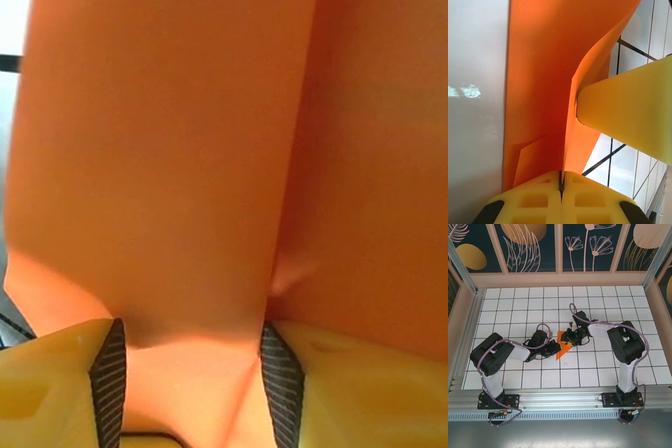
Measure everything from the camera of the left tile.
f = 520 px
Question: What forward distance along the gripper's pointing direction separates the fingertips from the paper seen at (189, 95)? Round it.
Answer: Still 1 centimetre.

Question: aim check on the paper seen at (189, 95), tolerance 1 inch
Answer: no

